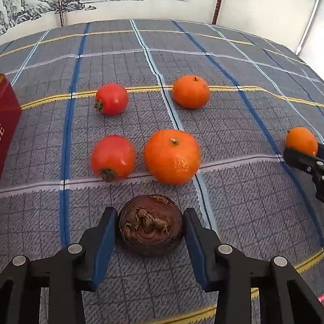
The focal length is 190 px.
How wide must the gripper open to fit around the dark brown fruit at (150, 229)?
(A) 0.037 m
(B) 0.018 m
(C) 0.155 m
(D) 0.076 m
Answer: (A) 0.037 m
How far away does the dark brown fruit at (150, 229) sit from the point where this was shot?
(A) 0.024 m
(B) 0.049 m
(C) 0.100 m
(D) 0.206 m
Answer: (C) 0.100 m
